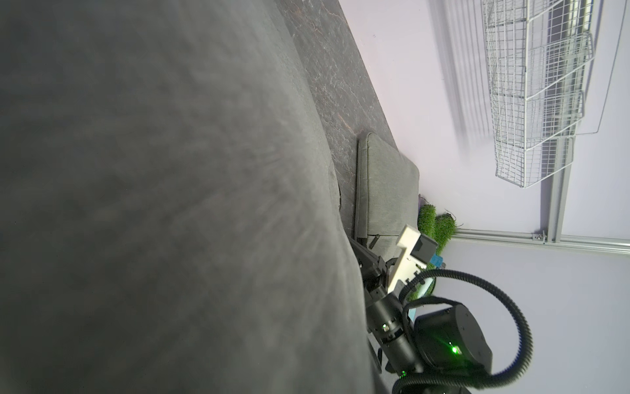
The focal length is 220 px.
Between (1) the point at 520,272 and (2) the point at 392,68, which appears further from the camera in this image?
(1) the point at 520,272

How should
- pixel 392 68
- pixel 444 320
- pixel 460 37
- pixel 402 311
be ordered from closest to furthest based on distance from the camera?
pixel 444 320, pixel 402 311, pixel 460 37, pixel 392 68

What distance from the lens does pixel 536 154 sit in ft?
1.91

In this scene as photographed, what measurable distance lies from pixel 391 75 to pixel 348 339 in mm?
634

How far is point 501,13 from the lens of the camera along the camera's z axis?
36.8 cm

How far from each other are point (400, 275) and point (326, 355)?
216 mm

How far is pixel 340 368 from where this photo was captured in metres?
0.06

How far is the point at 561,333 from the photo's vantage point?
2.100 feet

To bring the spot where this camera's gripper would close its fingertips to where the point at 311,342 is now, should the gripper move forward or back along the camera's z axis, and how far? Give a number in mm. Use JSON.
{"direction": "back", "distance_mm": 24}

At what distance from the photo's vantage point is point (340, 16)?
49.9 centimetres

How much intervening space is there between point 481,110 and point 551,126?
0.465ft

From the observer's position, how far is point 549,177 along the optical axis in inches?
24.36

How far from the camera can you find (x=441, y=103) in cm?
59.9

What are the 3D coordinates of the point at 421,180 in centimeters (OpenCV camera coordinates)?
(38.8, -4.8, 83.2)

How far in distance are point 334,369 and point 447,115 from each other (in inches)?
27.80

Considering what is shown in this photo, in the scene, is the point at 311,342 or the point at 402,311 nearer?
the point at 311,342

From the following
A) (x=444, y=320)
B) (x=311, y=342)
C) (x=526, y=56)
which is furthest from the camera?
(x=526, y=56)

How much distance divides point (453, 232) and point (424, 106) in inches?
22.51

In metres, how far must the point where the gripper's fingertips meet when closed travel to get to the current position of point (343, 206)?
0.41

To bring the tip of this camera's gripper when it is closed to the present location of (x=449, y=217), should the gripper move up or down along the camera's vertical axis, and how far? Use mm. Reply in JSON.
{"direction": "down", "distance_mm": 38}

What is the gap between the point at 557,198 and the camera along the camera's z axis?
24.68 inches

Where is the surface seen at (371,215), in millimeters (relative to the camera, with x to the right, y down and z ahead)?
(124, 46, 508)

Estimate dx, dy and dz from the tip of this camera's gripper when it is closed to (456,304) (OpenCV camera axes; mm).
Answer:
(164, 71, 165)

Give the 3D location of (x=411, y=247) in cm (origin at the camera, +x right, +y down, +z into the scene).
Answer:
(12.2, 6.5, 28.8)

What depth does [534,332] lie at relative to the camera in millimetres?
669

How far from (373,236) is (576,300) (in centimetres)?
70.1

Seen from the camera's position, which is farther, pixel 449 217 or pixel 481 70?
pixel 449 217
